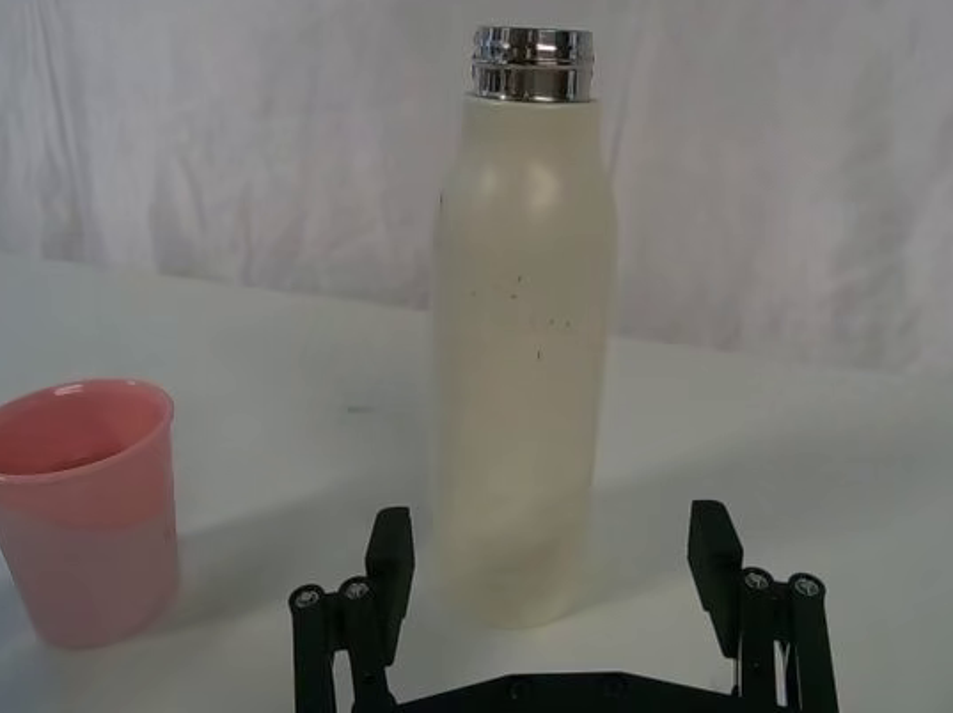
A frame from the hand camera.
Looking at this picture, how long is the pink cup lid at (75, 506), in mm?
100
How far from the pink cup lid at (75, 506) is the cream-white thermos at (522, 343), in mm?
161
